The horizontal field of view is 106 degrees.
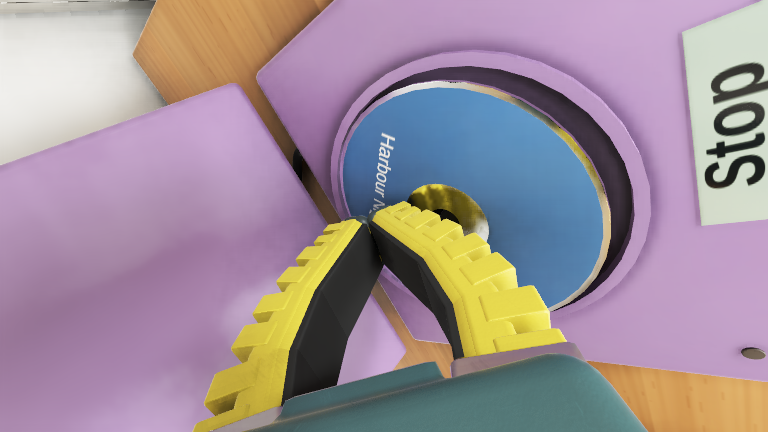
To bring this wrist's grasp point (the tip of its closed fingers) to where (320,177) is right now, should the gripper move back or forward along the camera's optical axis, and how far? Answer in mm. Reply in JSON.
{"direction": "forward", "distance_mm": 25}

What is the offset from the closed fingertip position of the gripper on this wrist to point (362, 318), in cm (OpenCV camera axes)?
(-1.0, 5.4, 4.6)

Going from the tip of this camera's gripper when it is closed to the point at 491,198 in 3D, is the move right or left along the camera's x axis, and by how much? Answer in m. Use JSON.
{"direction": "right", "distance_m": 0.045}

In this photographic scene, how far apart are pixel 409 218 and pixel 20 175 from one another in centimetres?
13.6

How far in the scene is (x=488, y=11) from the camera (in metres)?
0.090

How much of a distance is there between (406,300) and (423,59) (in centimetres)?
14.2

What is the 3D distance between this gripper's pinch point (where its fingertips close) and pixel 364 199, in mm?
25

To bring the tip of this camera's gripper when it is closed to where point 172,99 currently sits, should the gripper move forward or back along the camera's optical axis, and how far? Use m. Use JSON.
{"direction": "forward", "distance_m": 0.080}

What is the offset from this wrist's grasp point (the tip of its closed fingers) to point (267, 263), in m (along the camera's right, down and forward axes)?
(-0.056, 0.013, 0.010)

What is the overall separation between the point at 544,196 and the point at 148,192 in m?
0.154

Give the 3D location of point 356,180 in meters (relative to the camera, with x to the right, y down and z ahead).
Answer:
(-0.014, -0.018, 0.149)

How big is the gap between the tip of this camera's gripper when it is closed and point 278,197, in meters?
0.058

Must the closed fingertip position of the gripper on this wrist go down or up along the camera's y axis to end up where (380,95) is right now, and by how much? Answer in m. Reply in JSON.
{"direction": "up", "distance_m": 0.061}

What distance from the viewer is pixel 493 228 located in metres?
0.120

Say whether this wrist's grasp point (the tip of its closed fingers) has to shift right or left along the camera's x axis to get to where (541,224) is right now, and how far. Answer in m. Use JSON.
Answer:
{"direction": "right", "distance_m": 0.062}

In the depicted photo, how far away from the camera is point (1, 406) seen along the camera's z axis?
0.316ft

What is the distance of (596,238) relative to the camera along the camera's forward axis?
0.327 feet

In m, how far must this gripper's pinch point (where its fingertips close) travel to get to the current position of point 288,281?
0.049

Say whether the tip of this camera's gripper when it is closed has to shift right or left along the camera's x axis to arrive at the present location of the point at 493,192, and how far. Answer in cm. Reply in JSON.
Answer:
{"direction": "right", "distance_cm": 4.5}

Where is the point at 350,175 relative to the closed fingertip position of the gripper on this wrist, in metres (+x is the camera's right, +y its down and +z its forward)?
(-0.013, -0.032, 0.009)
